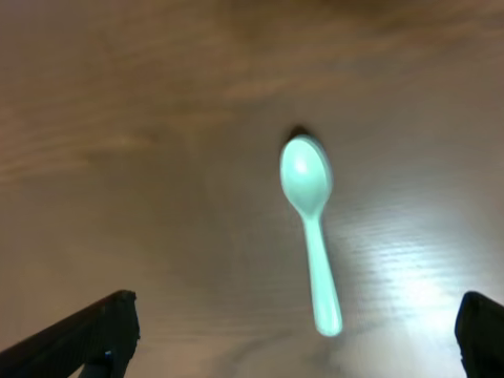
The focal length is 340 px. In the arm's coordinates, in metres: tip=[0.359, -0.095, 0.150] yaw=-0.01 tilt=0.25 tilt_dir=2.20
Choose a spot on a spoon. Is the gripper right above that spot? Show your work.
Spoon: at (305, 164)
Going straight down, the gripper lands at: (323, 184)
Gap right in the picture ≈ -0.013 m
Gap up in the picture ≈ 0.015 m
Picture right, in the arm's axes = (cos(yaw), sin(yaw)) = (cos(-0.01), sin(-0.01)) = (1.000, -0.010)
Picture up, in the arm's axes = (-sin(yaw), cos(yaw)) = (0.010, 1.000)
Move = gap right * picture right + gap up * picture up = -0.013 * (1.000, -0.010) + 0.015 * (0.010, 1.000) = (-0.013, 0.015) m
Goal = tip + move = (0.359, -0.095) + (-0.013, 0.015) = (0.346, -0.080) m
Distance to move = sqrt((-0.013)^2 + 0.015^2) = 0.01985 m
Lined up (within 0.02 m)? 0.01985 < 0.02, so yes
